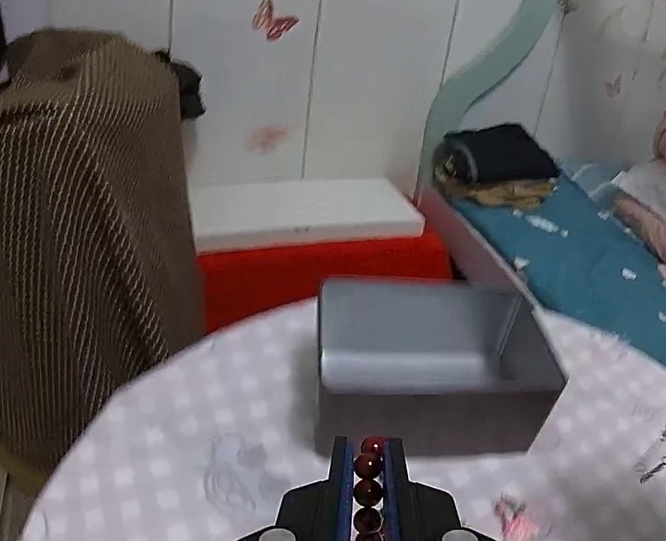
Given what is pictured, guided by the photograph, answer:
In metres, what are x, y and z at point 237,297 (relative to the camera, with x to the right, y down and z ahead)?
(-0.241, 0.064, 1.147)

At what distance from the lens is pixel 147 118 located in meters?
0.682

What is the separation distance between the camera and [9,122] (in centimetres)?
44.2

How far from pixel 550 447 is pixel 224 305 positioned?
38.40 inches

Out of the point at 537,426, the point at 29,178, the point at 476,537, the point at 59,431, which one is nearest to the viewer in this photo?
the point at 476,537

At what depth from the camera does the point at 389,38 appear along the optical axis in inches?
47.44

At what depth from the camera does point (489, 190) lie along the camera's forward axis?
1.224 metres

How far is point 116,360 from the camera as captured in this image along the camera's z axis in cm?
60.6

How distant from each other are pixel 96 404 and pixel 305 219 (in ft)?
2.327

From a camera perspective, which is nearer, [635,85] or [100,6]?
[100,6]

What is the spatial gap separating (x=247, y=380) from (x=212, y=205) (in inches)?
39.01

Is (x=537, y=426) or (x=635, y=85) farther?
(x=635, y=85)

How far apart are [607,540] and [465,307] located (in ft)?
0.611

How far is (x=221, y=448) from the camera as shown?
0.262 meters

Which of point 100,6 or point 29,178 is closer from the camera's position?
point 29,178

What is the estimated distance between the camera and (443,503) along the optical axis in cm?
8.6

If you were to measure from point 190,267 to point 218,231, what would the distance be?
171 mm

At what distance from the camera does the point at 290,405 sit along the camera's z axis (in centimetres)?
29.5

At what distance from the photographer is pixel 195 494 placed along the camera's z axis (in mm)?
234

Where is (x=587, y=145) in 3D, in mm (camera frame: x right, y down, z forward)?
(951, -508, 1525)

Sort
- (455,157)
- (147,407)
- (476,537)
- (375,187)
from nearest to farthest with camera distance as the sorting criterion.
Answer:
(476,537), (147,407), (455,157), (375,187)

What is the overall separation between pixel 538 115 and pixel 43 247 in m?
1.498

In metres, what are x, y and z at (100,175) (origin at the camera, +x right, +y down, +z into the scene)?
(-0.283, -0.124, 0.505)
